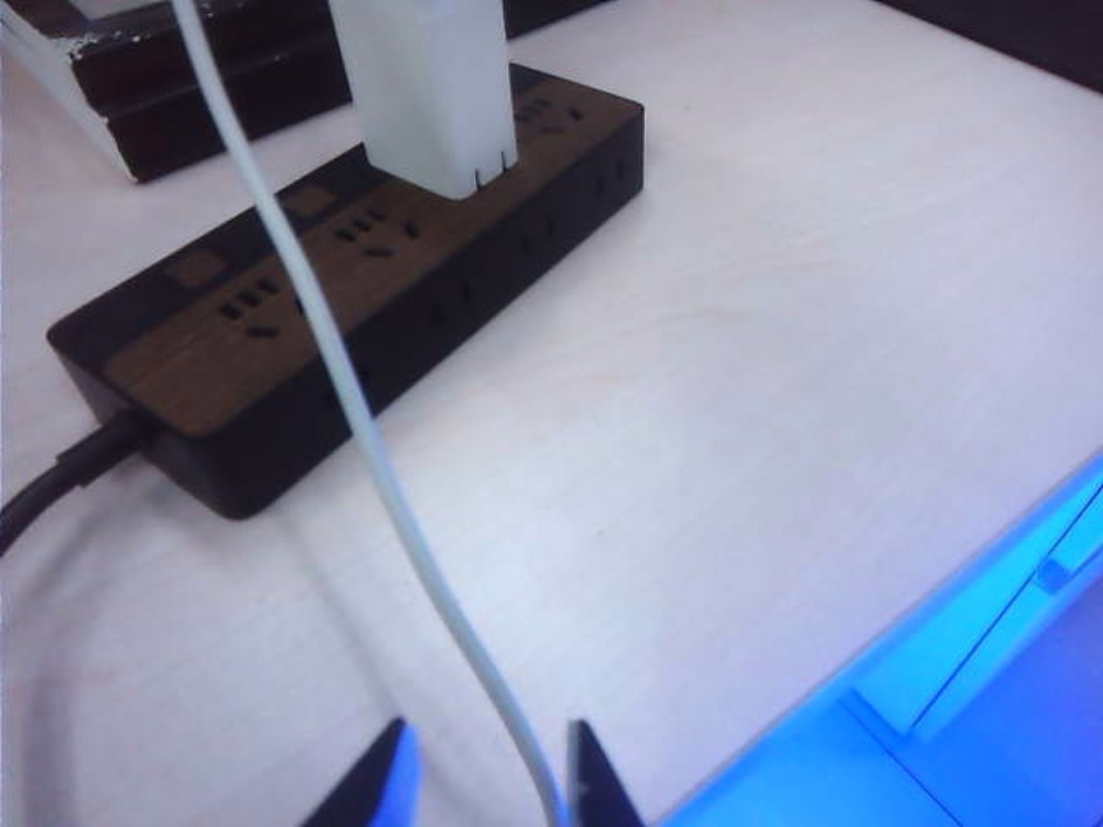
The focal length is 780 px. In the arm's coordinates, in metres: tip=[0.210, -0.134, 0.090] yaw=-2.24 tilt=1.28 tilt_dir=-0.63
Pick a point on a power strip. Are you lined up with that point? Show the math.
Power strip: at (200, 348)
Going straight down, the gripper lands: below the image
Error right in the image ≈ -0.087 m
Error up in the image ≈ 0.110 m
Image right, in the arm's axes = (cos(yaw), sin(yaw)) = (cos(-2.24), sin(-2.24)) = (-0.620, -0.784)
Image up, in the arm's axes = (-sin(yaw), cos(yaw)) = (0.784, -0.620)
Move = error right × image right + error up × image up = -0.087 × (-0.620, -0.784) + 0.110 × (0.784, -0.620) = (0.140, 0.000) m
New position = tip + move = (0.210, -0.134) + (0.140, 0.000) = (0.350, -0.134) m
Length of the move = √(0.140² + 0.000²) = 0.140 m
Lined up (within 0.02 m)? 0.140 ≥ 0.02, so no
